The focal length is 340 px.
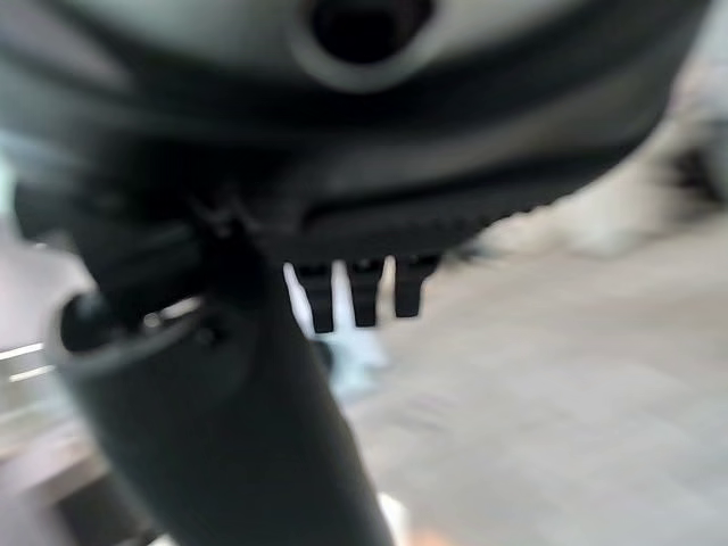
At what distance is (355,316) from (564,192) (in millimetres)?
83

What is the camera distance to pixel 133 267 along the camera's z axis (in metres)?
0.065

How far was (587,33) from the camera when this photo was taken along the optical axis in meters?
0.042

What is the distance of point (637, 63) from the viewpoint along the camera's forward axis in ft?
0.150

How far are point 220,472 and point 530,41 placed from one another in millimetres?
97

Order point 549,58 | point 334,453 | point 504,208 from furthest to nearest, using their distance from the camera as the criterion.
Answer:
point 334,453 > point 504,208 > point 549,58

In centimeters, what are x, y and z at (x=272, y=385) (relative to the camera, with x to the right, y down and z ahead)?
(-2.0, 2.3, 7.7)

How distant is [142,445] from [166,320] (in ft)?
0.090

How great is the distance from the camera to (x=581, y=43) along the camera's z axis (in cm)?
4.3

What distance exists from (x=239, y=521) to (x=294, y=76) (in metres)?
0.093

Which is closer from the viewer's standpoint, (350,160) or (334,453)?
(350,160)

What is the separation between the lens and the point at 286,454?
0.082 m

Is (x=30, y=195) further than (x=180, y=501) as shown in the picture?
No

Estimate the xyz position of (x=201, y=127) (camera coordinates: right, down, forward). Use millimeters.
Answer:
(-22, -22, 47)

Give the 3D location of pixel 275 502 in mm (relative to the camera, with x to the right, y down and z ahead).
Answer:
(-21, 53, 83)

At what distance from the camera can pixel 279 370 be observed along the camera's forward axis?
0.077 metres

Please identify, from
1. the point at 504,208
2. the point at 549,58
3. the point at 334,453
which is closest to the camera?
the point at 549,58

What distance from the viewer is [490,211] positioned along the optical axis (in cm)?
6.4

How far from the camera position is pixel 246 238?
0.079m

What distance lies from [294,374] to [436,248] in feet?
0.143

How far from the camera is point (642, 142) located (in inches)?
2.23

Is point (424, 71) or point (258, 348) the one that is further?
point (258, 348)

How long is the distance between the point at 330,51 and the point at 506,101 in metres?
0.024
